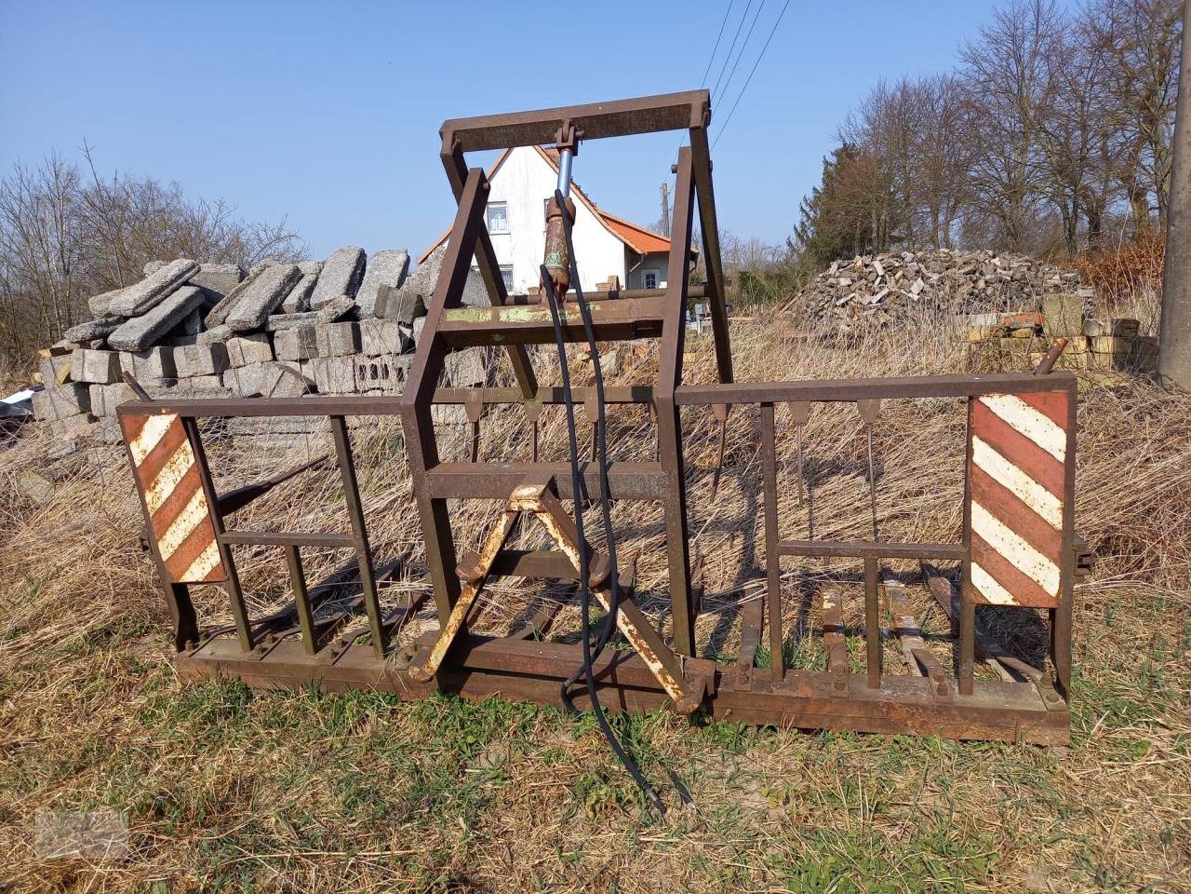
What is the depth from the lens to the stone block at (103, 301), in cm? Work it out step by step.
Edge pixels: (87, 302), (122, 291)
Actual size across the view ≈ 36.9 cm
Apparent size = √((122 - 87)² + (302 - 291)²) = 37 px
Focal length ≈ 680 px
Depth = focal length × actual size / apparent size = 680 × 36.9 / 37 = 678.2 cm
